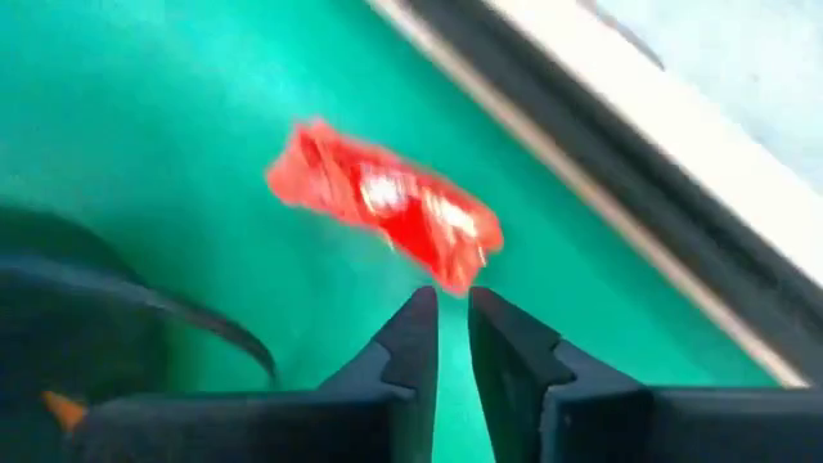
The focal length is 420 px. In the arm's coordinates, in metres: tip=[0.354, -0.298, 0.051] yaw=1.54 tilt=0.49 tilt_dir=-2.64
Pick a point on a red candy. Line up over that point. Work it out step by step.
Red candy: pixel (385, 205)
Going straight down, the gripper lands at: (481, 288)
Error right in the image ~ -0.029 m
Error up in the image ~ 0.029 m
Image right, in the arm's axes = (cos(yaw), sin(yaw)) = (cos(1.54), sin(1.54)) = (0.031, 1.000)
Image up, in the arm's axes = (-sin(yaw), cos(yaw)) = (-1.000, 0.031)
Move = error right * image right + error up * image up = -0.029 * (0.031, 1.000) + 0.029 * (-1.000, 0.031) = (-0.030, -0.028) m
Target = tip + move = (0.354, -0.298) + (-0.030, -0.028) = (0.324, -0.326) m
Distance to move = sqrt((-0.030)**2 + (-0.028)**2) = 0.041 m
Lined up to begin with (within 0.02 m)? 0.041 >= 0.02, so no
